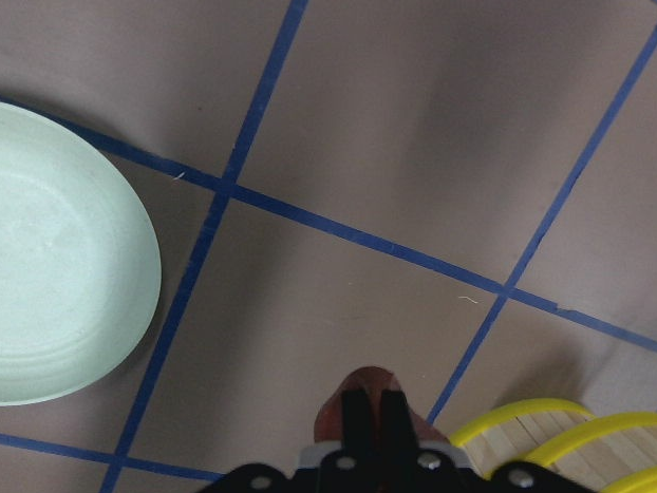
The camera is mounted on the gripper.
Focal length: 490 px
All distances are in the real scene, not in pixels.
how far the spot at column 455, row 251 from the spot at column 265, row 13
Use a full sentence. The actual distance between the spot at column 455, row 251 and the spot at column 265, row 13 is close to 21.7 cm.
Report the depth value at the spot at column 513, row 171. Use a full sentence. Seen from the camera, the spot at column 513, row 171 lies at a depth of 36.5 cm.
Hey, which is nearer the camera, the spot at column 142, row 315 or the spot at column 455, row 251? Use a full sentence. Of the spot at column 142, row 315 and the spot at column 455, row 251, the camera is closer to the spot at column 142, row 315.
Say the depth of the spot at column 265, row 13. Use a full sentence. The image puts the spot at column 265, row 13 at a depth of 29.5 cm.
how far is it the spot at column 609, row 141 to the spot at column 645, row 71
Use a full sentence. Taking depth into account, the spot at column 609, row 141 and the spot at column 645, row 71 are 5.5 cm apart.
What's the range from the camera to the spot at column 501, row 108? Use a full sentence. The distance from the camera to the spot at column 501, row 108 is 34.5 cm.
